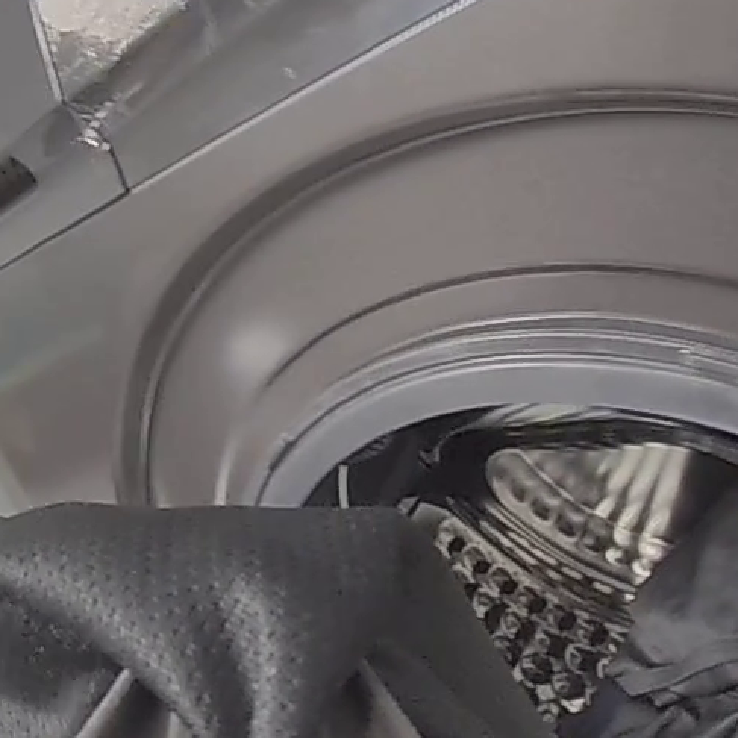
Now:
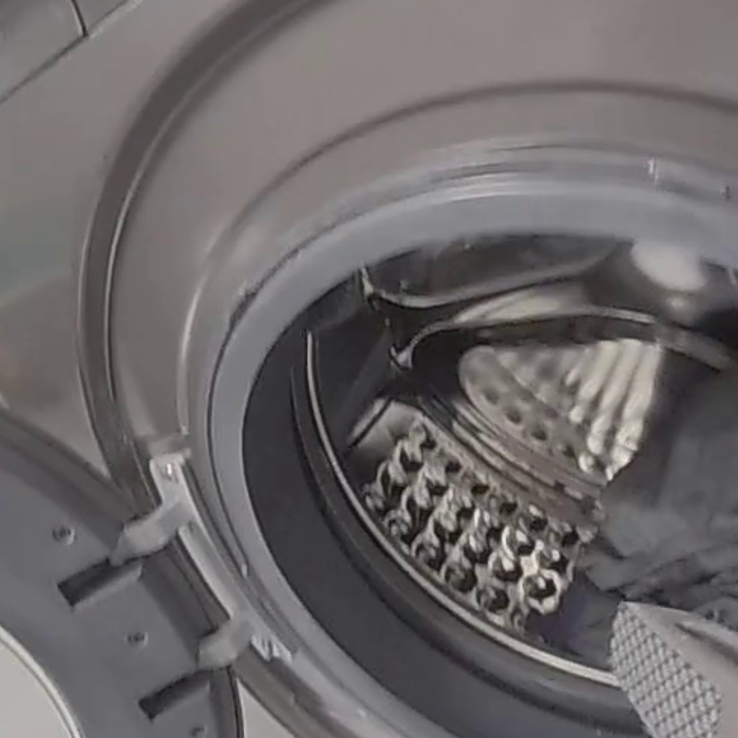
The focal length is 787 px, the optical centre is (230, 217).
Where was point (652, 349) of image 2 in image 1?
[678, 450]
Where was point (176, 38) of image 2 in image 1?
[218, 204]
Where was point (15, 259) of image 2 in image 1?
[53, 392]
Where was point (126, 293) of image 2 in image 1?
[164, 430]
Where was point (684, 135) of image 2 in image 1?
[715, 315]
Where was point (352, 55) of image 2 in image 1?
[391, 227]
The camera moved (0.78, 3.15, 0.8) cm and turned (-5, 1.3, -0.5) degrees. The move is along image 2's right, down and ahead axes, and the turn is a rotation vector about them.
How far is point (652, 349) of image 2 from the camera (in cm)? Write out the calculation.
Match in image 1: (678, 450)
Lens distortion: too large to triangulate
Depth by eye ≈ 50.0 cm
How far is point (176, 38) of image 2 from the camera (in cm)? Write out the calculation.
Match in image 1: (218, 204)
Lens distortion: small
With the camera's turn undone = (218, 204) rotated by (5, -1.3, 0.5) degrees = (200, 135)
Shift in y = 135 − 38 = 97 px
Pixels from centre = 135 − 217 = -82 px
Depth = (focal length × move down − pixels from centre × move ahead) / shift = (787 × 3.15 − (-82) × 0.8) / 97 = (2479.05 − (-65.6)) / 97 = 2544.65 / 97 = 26.2 cm
